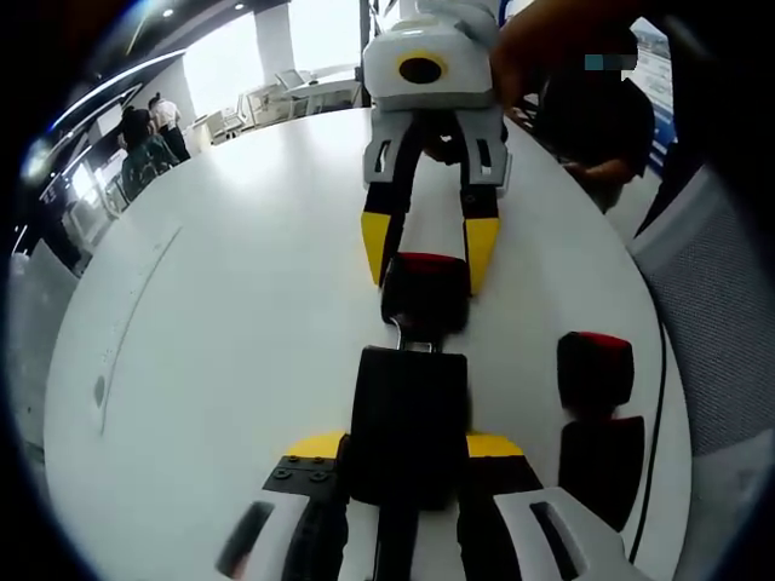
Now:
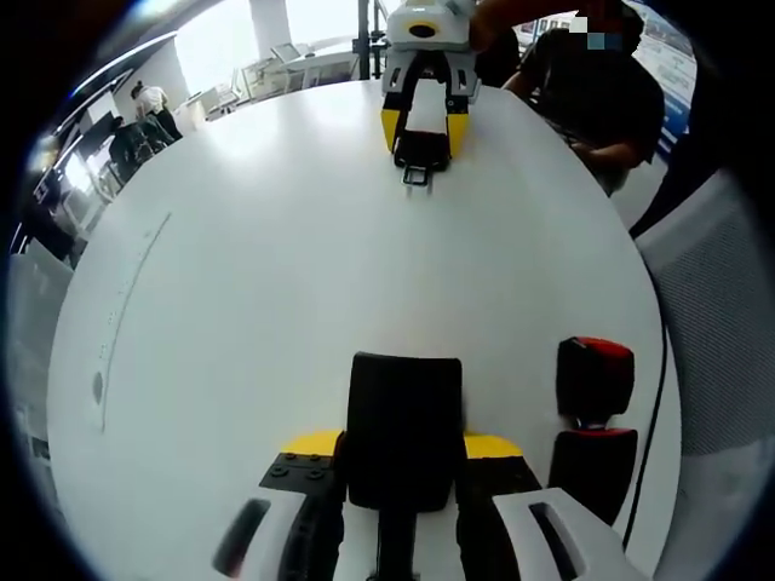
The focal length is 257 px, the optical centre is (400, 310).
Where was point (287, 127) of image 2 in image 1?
[290, 154]
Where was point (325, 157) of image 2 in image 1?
[327, 181]
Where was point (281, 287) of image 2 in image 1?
[287, 297]
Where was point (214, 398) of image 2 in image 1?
[217, 403]
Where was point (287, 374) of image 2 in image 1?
[292, 378]
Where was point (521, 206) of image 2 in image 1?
[513, 219]
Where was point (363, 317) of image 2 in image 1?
[367, 323]
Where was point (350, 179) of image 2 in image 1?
[352, 200]
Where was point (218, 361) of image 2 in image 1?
[223, 367]
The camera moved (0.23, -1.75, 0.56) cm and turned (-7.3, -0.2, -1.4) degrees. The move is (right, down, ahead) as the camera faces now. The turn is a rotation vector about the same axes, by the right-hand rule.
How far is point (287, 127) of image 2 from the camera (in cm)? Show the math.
Same point in image 1: (290, 154)
Lens distortion: too large to triangulate
Depth by eye: about 28.9 cm
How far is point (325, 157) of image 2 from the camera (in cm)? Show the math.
Same point in image 1: (327, 181)
Lens distortion: too large to triangulate
Depth by eye: about 23.5 cm
